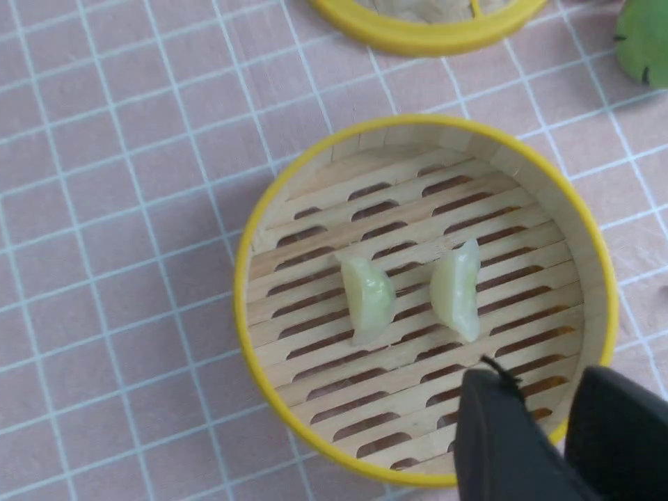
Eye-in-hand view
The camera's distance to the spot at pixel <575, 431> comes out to 4.5 inches.
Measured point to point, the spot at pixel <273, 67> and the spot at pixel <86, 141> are 5.8 inches apart.
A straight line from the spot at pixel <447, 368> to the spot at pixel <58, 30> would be 14.6 inches long.
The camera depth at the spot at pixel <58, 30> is 18.2 inches.
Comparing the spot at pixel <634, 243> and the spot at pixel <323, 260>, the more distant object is the spot at pixel <634, 243>.
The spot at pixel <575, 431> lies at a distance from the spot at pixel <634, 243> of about 15.1 inches.
